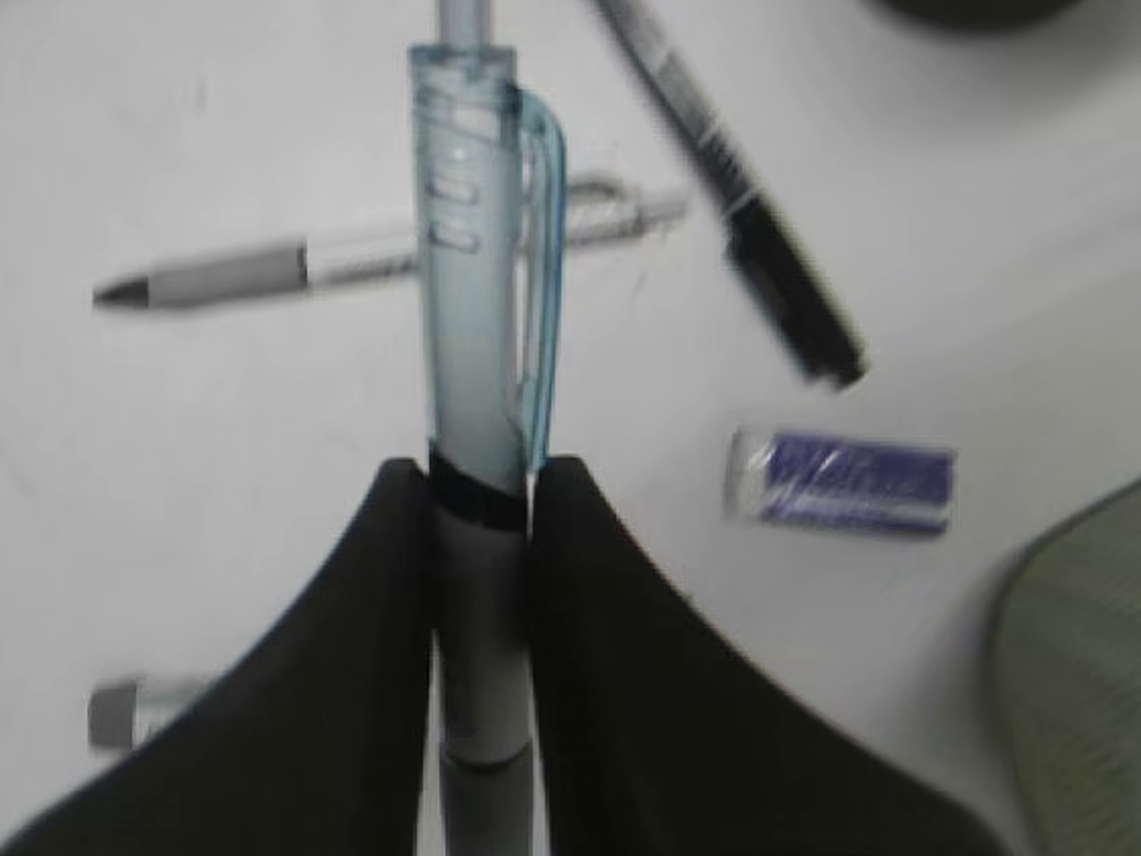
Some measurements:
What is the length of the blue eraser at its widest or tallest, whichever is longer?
~0.05 m

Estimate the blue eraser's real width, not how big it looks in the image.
~0.02 m

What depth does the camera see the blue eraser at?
~0.23 m

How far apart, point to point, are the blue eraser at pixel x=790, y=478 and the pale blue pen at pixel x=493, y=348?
~0.15 m

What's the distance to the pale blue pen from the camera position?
~0.11 m

